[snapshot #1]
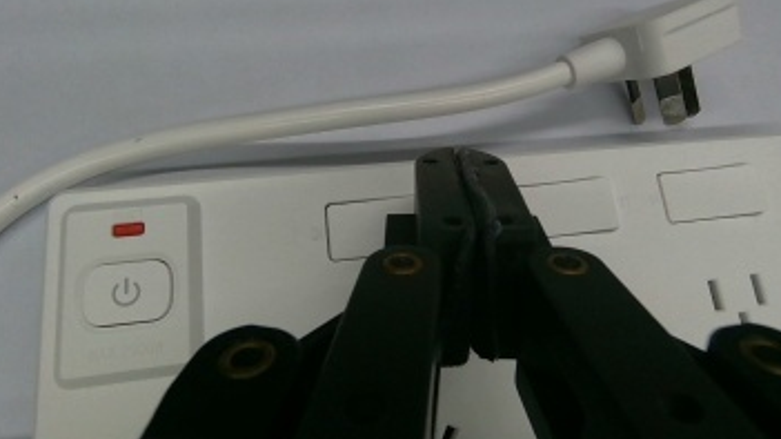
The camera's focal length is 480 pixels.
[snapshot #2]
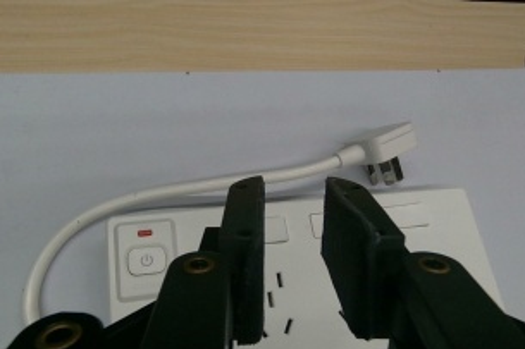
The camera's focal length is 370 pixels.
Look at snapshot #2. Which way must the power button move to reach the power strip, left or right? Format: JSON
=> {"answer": "right"}
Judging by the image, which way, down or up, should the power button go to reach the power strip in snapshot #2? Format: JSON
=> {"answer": "down"}
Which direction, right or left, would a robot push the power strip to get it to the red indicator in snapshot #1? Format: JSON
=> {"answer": "left"}
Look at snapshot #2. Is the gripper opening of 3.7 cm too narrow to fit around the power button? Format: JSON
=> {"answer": false}
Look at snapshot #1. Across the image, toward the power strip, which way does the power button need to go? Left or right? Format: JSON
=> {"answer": "right"}
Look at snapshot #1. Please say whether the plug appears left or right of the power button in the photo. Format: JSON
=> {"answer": "right"}
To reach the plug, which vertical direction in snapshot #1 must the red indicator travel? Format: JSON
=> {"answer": "up"}
